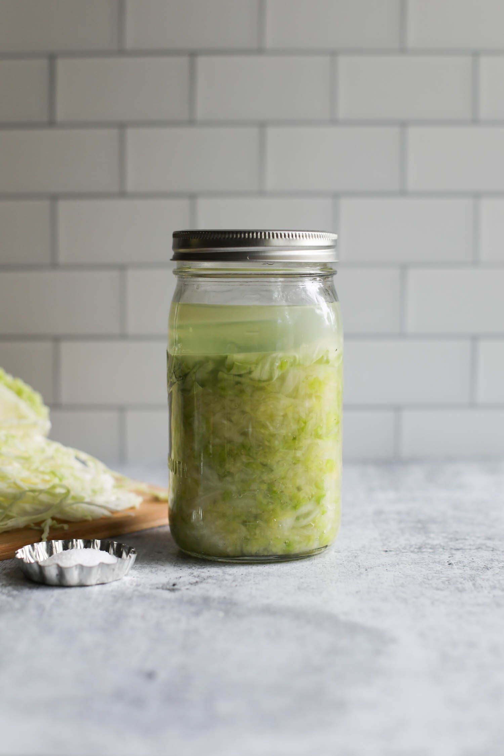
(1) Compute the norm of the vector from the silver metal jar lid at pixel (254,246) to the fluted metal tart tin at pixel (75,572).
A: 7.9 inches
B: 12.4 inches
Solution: A
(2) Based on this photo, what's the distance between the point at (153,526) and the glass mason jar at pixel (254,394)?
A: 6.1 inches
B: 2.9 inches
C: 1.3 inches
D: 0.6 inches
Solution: A
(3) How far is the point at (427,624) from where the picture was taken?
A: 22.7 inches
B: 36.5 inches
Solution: A
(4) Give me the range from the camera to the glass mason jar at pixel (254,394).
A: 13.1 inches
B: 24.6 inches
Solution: B
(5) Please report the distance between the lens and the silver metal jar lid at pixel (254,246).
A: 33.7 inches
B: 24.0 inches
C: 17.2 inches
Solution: B
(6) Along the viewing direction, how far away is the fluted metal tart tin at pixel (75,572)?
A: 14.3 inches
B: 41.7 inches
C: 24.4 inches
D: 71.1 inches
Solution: C
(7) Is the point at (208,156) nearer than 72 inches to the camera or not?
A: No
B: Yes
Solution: B
